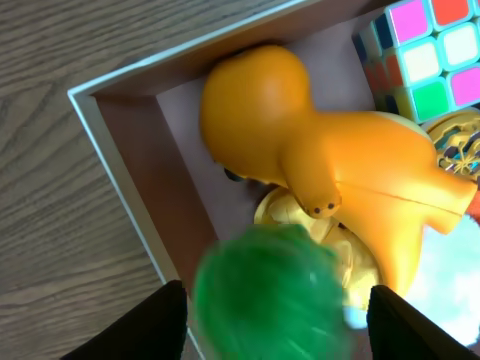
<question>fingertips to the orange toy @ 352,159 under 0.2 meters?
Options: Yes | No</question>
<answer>Yes</answer>
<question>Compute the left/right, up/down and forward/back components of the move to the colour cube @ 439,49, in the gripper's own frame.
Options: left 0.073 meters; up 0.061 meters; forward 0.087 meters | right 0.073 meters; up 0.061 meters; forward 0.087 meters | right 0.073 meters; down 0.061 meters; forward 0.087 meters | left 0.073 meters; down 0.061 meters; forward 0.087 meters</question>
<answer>right 0.073 meters; up 0.061 meters; forward 0.087 meters</answer>
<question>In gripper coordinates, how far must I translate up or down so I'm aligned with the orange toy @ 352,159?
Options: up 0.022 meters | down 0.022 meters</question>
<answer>up 0.022 meters</answer>
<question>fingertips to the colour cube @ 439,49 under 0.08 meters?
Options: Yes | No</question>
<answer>No</answer>
